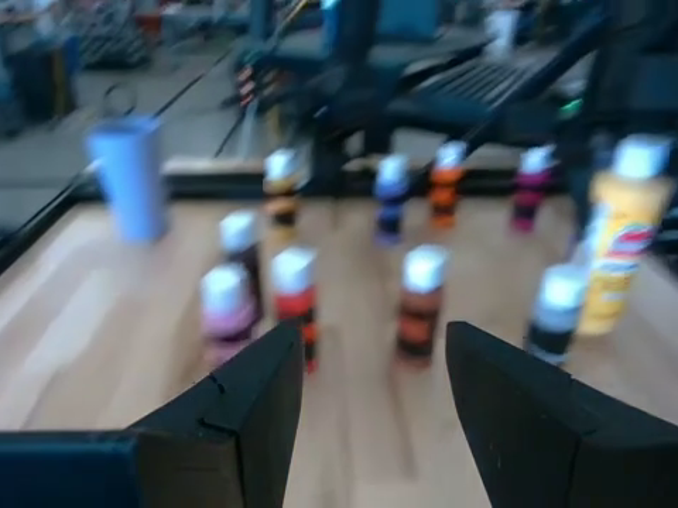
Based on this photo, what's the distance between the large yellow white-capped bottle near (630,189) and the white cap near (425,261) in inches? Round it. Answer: 6 inches
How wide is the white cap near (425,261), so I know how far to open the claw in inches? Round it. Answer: 1 inch
